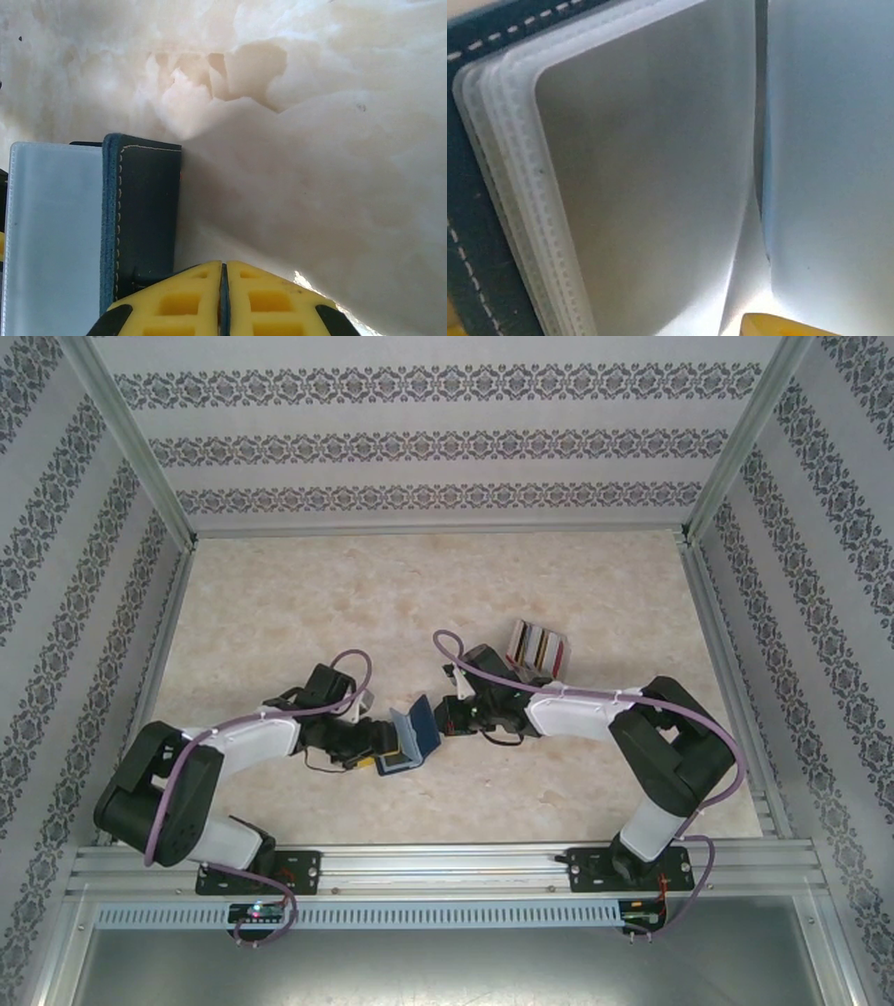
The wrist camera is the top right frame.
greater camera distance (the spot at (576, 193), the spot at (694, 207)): spot at (694, 207)
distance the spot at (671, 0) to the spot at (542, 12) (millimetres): 21
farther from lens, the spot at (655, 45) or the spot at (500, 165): spot at (655, 45)
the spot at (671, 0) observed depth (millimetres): 73
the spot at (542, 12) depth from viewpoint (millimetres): 64
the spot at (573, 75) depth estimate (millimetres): 71
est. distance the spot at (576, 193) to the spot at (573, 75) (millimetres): 21
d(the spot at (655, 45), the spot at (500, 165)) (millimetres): 36
